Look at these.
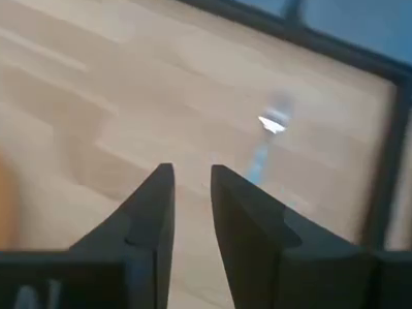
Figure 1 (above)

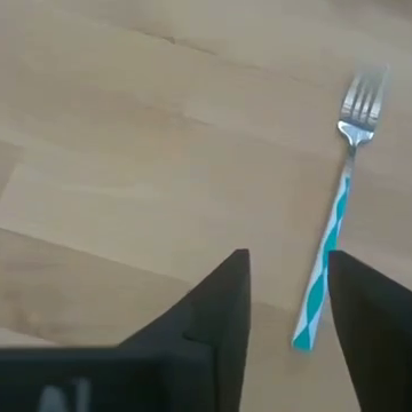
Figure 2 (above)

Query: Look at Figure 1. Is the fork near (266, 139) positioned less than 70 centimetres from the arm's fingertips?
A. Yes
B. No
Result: A. Yes
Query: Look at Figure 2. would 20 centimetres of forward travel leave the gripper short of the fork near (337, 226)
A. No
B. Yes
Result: A. No
